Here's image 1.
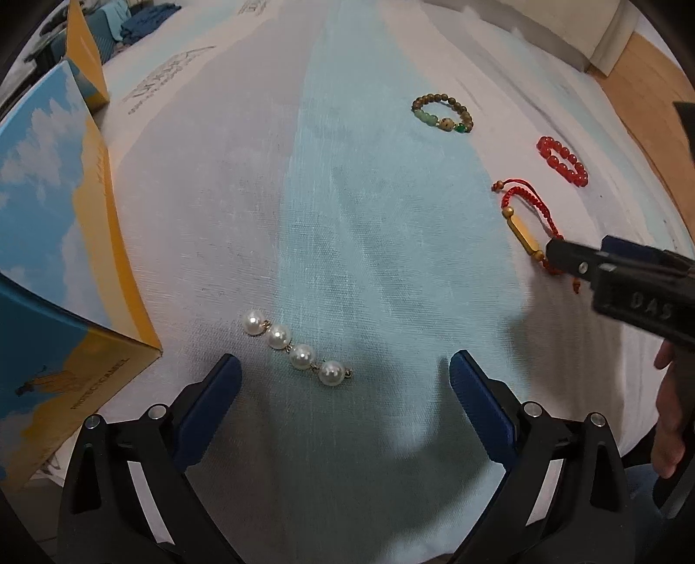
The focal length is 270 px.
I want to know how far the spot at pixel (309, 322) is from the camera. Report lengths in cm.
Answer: Maybe 12.4 centimetres.
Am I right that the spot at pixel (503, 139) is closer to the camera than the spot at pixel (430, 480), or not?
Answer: No
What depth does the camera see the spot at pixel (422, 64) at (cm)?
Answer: Maybe 26.9 centimetres.
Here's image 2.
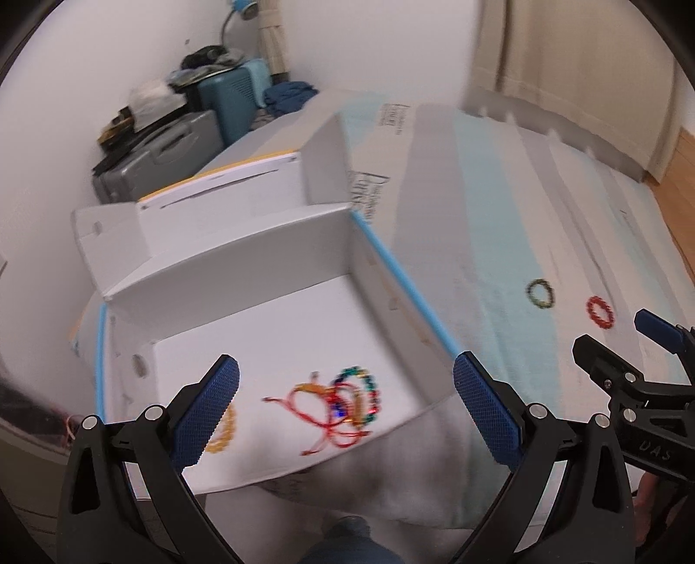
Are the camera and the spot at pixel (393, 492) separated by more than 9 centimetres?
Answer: Yes
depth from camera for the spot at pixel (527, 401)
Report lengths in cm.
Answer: Maybe 27.5 centimetres.
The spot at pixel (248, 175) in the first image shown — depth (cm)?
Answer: The depth is 14.8 centimetres.
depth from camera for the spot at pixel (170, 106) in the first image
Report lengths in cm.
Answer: The camera is 18.1 centimetres from the spot at pixel (170, 106) in the first image.
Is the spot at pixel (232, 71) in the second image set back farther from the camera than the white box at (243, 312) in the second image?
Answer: Yes
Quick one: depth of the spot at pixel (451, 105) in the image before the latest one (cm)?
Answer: About 20.7 centimetres.
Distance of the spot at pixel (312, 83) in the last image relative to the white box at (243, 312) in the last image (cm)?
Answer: roughly 119.5 centimetres
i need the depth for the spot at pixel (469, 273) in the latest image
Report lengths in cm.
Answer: 40.6 centimetres or so.
